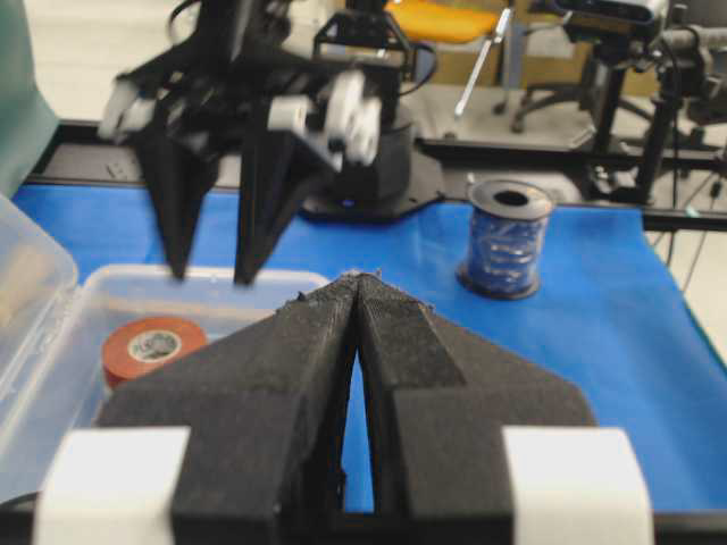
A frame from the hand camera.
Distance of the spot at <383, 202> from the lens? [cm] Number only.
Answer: 73
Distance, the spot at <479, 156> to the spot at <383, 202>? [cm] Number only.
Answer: 21
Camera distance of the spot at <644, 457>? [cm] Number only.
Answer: 47
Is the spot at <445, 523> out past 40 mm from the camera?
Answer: yes
